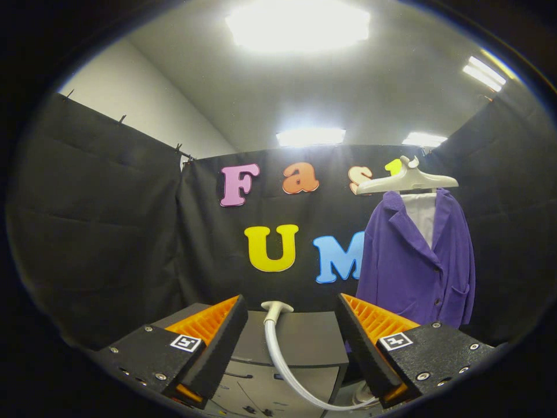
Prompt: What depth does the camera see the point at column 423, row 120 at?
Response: 210.6 centimeters

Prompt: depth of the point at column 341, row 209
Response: 110.5 centimeters

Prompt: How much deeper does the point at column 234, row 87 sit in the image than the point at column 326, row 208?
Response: 58.9 centimeters

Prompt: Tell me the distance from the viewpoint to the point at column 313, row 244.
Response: 107.0 centimeters

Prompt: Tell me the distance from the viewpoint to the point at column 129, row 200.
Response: 82.7 centimeters

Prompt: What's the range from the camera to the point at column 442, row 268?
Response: 36.0 centimeters

